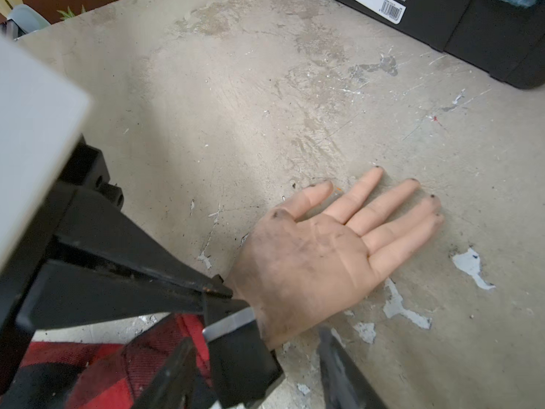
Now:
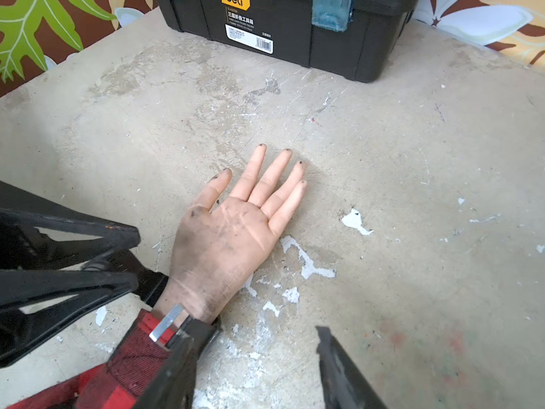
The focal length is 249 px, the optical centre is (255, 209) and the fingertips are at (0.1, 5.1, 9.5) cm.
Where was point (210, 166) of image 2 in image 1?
[293, 141]
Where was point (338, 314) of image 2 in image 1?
[424, 379]
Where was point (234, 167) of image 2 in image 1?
[322, 151]
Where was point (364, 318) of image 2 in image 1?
[460, 399]
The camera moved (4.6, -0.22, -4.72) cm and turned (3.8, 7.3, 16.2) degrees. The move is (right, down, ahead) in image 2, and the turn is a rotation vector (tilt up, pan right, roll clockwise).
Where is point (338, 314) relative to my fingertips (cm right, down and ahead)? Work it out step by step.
Match in image 1: (424, 379)
Lens distortion: small
Corrected for the turn = (424, 379) rotated by (-3.8, -7.3, -16.2) degrees = (427, 340)
Shift in x = 427 − 338 = 89 px
Pixels from centre = 427 − 255 = 172 px
Depth = (focal length × move right − pixels from centre × move ahead) ÷ shift = (249 × 4.6 − 172 × (-4.72)) ÷ 89 = (1145.4 − (-811.84)) ÷ 89 = 1957.24 ÷ 89 = 22.0 cm
Right of the camera ≈ 7.4 cm
Down from the camera ≈ 8.7 cm
From the fingertips = (right, down, depth) − fingertips = (7.4, 8.7, 22.0) − (0.1, 5.1, 9.5) = (7.3, 3.6, 12.5) cm
Would the fingertips close on that exact spot? no
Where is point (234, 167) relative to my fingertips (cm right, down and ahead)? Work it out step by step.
Match in image 1: (322, 151)
Lens distortion: small
Corrected for the turn = (322, 151) rotated by (-3.8, -7.3, -16.2) degrees = (273, 158)
Shift in x = 273 − 234 = 39 px
Pixels from centre = 273 − 255 = 18 px
Depth = (focal length × move right − pixels from centre × move ahead) ÷ shift = (249 × 4.6 − 18 × (-4.72)) ÷ 39 = (1145.4 − (-84.96)) ÷ 39 = 1230.36 ÷ 39 = 31.5 cm
Right of the camera ≈ -2.6 cm
Down from the camera ≈ -5.0 cm
From the fingertips = (right, down, depth) − fingertips = (-2.6, -5.0, 31.5) − (0.1, 5.1, 9.5) = (-2.7, -10.1, 22.0) cm
Would the fingertips close on that exact spot? no
